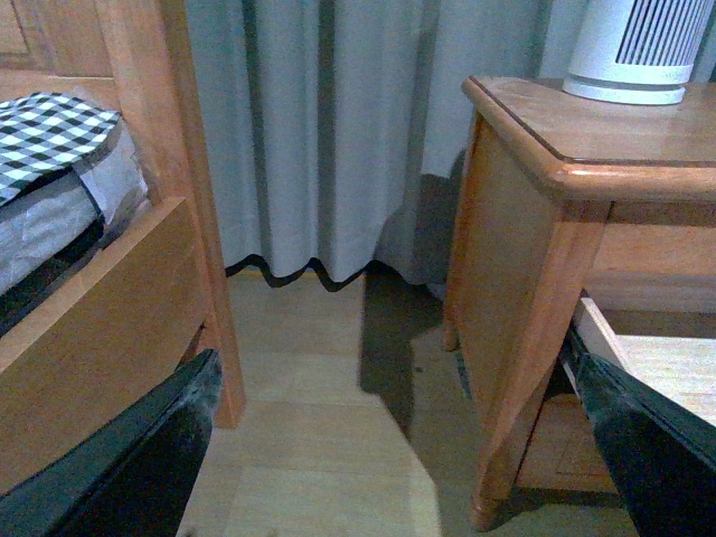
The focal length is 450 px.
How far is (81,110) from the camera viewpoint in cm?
38.8

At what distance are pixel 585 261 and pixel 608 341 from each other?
2.50 inches

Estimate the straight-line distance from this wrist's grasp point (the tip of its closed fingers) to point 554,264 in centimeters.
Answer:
29.3

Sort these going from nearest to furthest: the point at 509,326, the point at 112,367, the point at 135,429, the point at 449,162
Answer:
1. the point at 135,429
2. the point at 112,367
3. the point at 509,326
4. the point at 449,162

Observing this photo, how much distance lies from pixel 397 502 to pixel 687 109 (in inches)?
23.05

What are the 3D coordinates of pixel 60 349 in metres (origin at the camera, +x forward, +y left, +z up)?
(0.296, 0.198, -0.050)

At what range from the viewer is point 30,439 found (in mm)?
272

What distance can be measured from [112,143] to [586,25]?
0.524 metres

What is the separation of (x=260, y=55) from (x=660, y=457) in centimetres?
82.7

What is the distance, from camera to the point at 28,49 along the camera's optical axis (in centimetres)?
41.4

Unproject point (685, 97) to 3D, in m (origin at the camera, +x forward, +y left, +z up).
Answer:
(0.545, -0.404, 0.218)

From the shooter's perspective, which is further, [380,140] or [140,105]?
[380,140]

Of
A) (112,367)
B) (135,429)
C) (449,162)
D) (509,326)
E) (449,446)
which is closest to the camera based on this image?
(135,429)

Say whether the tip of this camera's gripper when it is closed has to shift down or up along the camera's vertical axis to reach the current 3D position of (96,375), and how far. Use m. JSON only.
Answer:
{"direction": "down", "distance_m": 0.054}

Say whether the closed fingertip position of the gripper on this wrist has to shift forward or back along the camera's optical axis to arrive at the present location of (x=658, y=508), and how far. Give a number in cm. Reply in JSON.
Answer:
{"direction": "back", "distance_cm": 2.4}

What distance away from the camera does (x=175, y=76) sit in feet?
1.381

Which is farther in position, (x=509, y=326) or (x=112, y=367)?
(x=509, y=326)

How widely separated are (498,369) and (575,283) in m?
0.140

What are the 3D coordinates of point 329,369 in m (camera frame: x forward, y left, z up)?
(0.802, 0.050, -0.170)

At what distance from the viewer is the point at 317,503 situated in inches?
23.23

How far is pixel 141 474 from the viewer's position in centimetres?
7.1

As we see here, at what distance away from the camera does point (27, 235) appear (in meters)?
0.306

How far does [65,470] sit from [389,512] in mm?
595

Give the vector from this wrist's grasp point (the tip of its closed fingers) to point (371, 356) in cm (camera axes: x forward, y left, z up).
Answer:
(73.6, -1.8, -13.1)

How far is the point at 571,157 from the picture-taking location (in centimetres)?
31.1

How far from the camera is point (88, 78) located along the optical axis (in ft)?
1.376

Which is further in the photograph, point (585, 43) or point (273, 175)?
point (273, 175)
